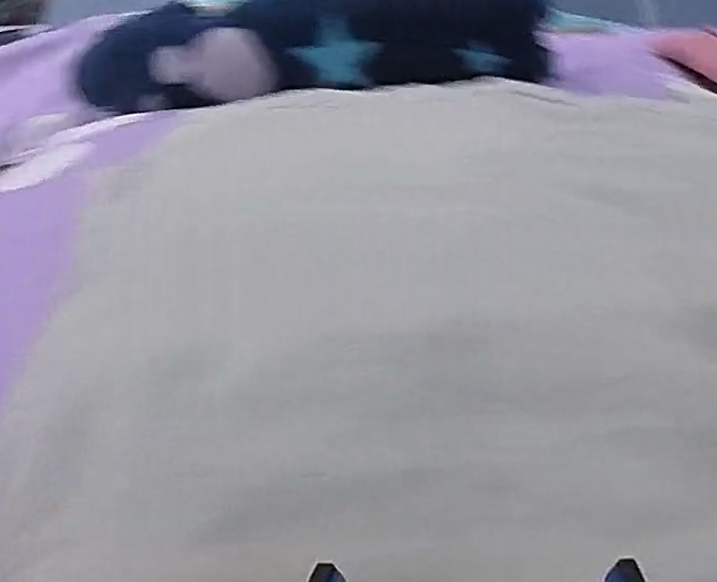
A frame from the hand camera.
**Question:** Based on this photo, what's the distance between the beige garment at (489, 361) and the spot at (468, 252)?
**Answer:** 5.7 cm.

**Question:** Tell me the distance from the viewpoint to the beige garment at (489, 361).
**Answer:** 18.6 cm.

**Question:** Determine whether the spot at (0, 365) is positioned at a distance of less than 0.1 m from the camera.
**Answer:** No.

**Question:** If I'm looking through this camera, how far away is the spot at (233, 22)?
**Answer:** 42.7 cm.

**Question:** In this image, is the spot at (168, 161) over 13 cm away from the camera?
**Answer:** Yes.

